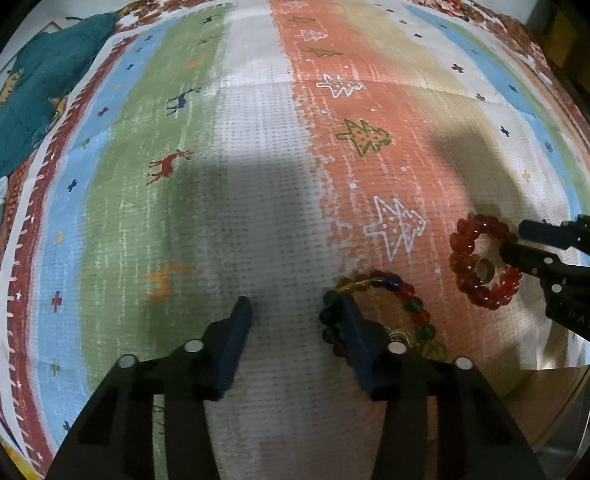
Tell me the distance between point (x=159, y=221) and point (x=459, y=176).
A) 114 millimetres
B) 215 millimetres
-> B
How far away from the viewer does point (x=459, y=176) sit?
A) 78 millimetres
B) 43 millimetres
C) 143 millimetres
D) 23 millimetres
-> C
Taking depth into account, what's the distance between point (x=314, y=260) and point (x=483, y=210)?
A) 136 millimetres
B) 273 millimetres
C) 68 millimetres
-> A
How far apart are point (x=204, y=127) and point (x=277, y=54) in real space, point to point?
A) 61 millimetres
B) 124 millimetres
-> B
Tell which is farther away: point (x=277, y=54) or point (x=483, y=210).
A) point (x=483, y=210)
B) point (x=277, y=54)
-> B
Is the camera more than 300 millimetres away from point (x=159, y=221)?
A) No
B) Yes
-> A
Estimate how far from the lens point (x=204, y=127) is.
A) 158 millimetres
B) 88 millimetres
-> A
